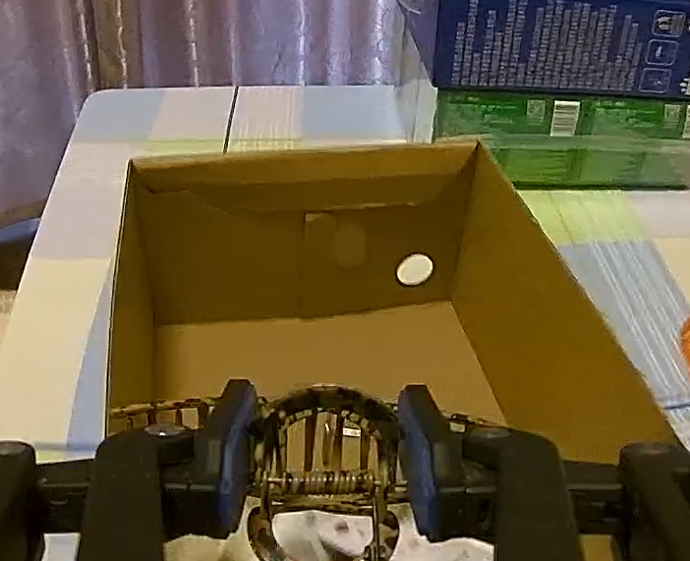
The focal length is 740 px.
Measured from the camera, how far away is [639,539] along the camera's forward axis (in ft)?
0.273

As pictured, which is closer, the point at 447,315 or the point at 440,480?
the point at 440,480

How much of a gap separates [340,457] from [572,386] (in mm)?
236

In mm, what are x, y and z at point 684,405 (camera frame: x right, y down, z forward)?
(227, 87, 452)

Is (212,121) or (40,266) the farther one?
(212,121)

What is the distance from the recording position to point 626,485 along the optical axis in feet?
0.308

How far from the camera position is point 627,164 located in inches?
24.51

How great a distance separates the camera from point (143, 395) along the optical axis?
1.268 feet

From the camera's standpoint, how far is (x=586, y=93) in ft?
1.882

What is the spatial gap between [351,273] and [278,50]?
1.226 meters

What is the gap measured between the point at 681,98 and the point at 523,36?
6.59 inches

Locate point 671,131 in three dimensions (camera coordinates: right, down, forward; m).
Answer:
(0.294, -0.129, 0.603)

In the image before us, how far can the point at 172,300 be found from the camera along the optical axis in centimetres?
47.0

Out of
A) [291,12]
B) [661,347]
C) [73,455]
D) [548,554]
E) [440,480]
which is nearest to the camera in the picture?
[548,554]

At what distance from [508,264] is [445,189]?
6.7cm

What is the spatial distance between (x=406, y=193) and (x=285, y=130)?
28.0cm

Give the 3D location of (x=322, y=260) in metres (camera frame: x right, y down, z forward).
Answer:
(-0.014, -0.013, 0.467)

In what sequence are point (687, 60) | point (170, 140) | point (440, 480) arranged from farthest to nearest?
point (170, 140) > point (687, 60) > point (440, 480)

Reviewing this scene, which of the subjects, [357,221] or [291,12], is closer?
[357,221]

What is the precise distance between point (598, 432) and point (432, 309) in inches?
7.89

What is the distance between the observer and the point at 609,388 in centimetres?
31.2

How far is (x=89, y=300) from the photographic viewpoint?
1.632ft

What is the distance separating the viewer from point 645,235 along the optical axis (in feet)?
1.945
